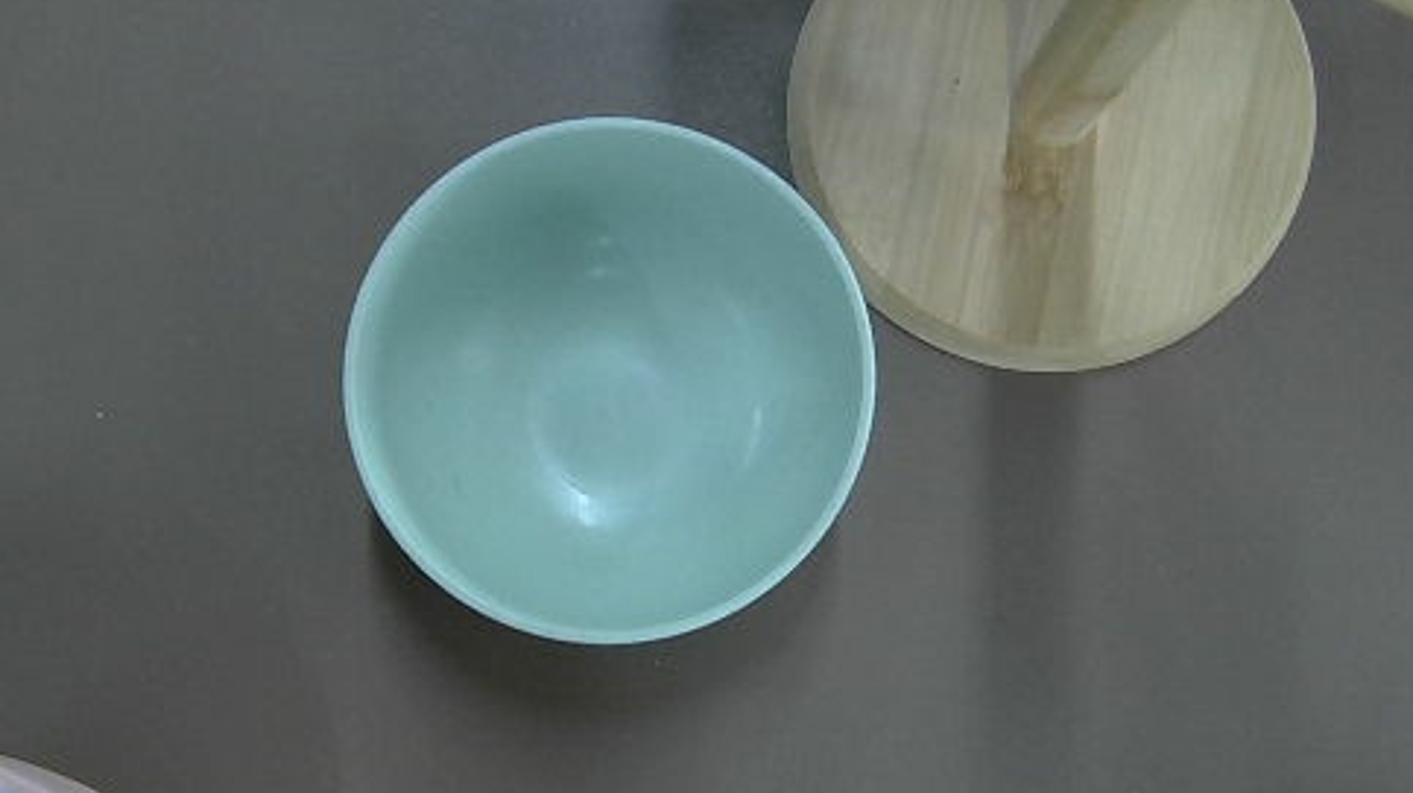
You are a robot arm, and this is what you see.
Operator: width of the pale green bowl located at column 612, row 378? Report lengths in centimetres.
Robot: Just about 13.5 cm.
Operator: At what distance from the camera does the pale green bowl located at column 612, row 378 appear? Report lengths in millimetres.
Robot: 391 mm from the camera.
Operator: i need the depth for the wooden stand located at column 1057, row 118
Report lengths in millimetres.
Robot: It's about 368 mm away.
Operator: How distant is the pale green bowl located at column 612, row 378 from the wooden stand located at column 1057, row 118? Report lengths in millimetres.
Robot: I'd say 141 mm.
